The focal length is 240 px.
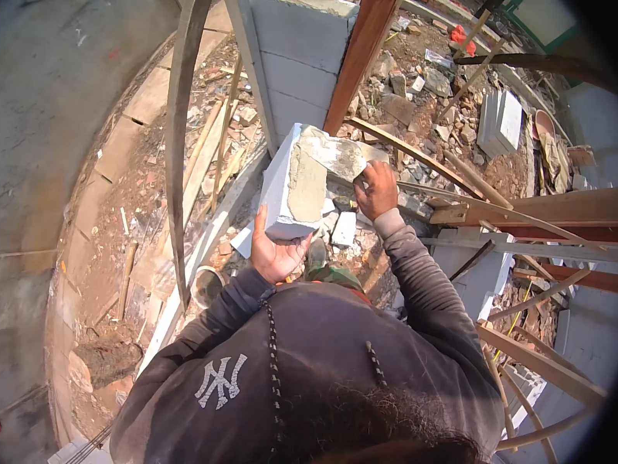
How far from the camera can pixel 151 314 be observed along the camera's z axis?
143.8 centimetres

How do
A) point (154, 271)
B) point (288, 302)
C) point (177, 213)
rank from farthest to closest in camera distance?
point (154, 271) > point (177, 213) > point (288, 302)

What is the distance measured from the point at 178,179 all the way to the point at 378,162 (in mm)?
469

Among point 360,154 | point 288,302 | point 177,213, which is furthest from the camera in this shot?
point 177,213

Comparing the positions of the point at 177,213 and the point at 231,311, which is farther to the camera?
the point at 177,213

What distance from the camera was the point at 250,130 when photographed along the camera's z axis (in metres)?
1.60

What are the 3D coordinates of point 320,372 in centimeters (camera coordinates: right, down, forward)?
(1.4, 13.3, 19.9)

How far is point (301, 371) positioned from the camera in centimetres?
20.0

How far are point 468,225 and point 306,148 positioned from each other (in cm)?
101.0

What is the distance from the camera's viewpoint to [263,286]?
0.43m

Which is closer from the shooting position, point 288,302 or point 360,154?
point 288,302

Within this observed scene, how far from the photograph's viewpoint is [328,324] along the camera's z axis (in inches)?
11.60

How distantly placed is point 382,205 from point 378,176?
6.0 centimetres

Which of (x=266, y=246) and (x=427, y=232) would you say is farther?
(x=427, y=232)

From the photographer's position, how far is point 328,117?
717 mm

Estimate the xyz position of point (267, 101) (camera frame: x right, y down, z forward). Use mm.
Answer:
(-138, -475, 764)

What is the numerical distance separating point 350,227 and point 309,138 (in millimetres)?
1075

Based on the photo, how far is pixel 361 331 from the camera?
271 millimetres

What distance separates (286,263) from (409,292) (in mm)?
257

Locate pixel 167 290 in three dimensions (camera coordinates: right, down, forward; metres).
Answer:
(-0.939, 0.402, 1.366)

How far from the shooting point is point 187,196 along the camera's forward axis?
149.0 centimetres

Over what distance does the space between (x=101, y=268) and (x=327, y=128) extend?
2.10 m

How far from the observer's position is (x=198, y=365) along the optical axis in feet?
0.75
